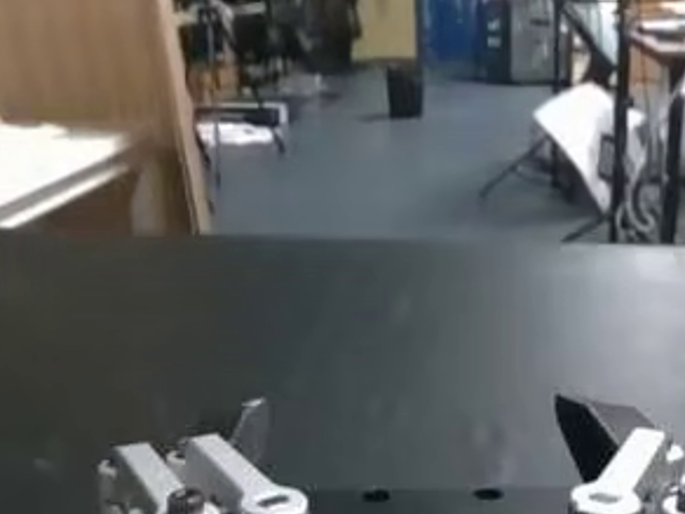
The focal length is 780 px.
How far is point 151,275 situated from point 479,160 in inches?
149.94

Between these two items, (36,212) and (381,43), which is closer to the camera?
(36,212)

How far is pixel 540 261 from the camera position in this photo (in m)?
0.633

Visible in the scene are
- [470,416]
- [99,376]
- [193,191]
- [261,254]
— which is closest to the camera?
[470,416]

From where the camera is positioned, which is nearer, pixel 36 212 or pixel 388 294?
pixel 388 294

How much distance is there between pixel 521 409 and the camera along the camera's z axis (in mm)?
432

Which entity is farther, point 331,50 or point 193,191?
point 331,50

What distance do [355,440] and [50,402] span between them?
18.8 centimetres

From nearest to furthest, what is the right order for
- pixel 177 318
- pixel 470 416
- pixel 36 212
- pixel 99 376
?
pixel 470 416 < pixel 99 376 < pixel 177 318 < pixel 36 212

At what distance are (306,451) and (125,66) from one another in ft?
4.390

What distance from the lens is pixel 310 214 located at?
3535mm

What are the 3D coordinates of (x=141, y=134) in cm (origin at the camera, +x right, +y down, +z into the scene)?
(-33.9, -20.7, 132.0)

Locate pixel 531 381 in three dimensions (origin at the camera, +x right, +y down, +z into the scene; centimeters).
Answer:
(11.3, 7.4, 45.9)

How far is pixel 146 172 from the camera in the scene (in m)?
1.351

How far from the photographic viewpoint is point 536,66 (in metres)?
6.249

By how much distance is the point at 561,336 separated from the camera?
1.677 ft

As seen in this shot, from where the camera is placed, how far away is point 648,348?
487 millimetres

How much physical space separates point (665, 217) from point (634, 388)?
1.932 meters

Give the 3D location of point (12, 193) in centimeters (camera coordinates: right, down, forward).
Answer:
(-41.7, -8.1, 99.4)

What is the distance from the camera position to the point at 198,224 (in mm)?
1234

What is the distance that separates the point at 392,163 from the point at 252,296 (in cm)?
382.0

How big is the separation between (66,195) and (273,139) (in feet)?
12.626

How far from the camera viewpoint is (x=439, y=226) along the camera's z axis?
329.7cm
